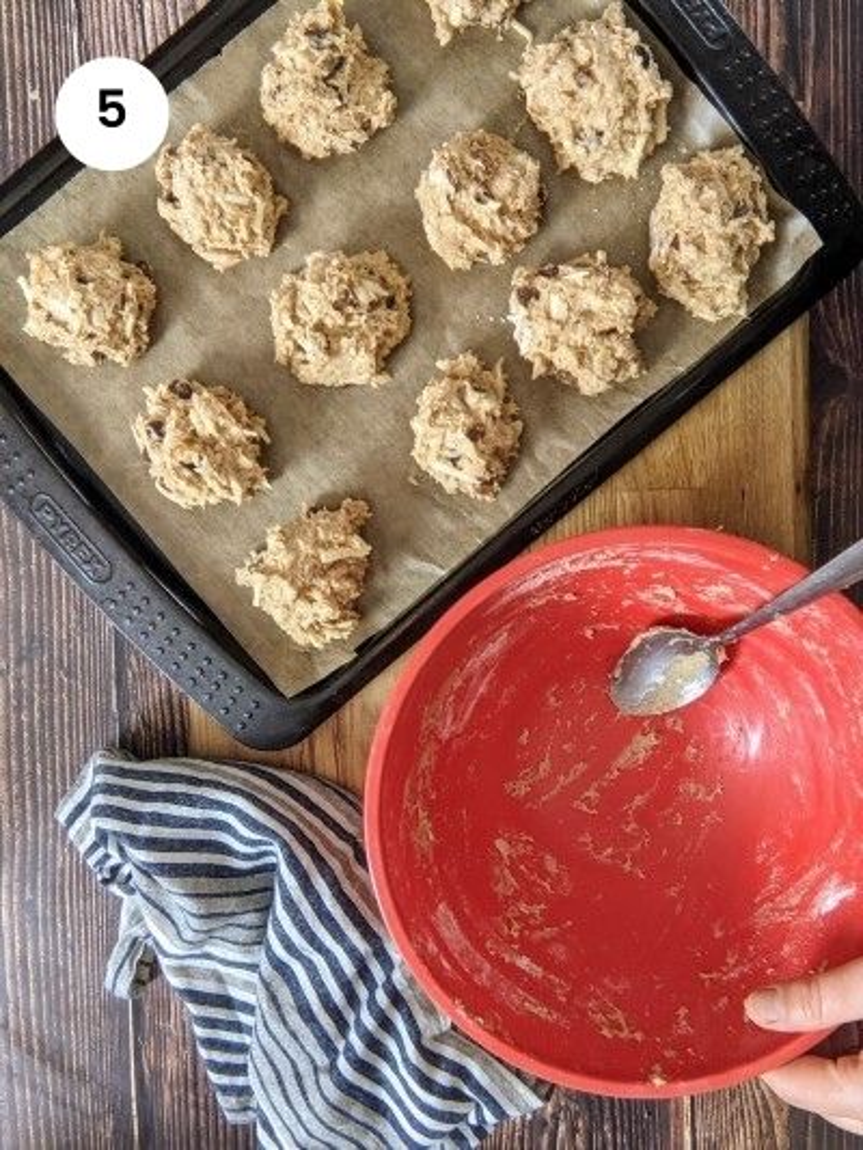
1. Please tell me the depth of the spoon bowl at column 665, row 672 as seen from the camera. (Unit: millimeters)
991 mm
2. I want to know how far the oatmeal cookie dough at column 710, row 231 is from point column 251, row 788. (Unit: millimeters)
345 mm
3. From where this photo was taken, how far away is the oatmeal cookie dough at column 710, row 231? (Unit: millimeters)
1000 mm
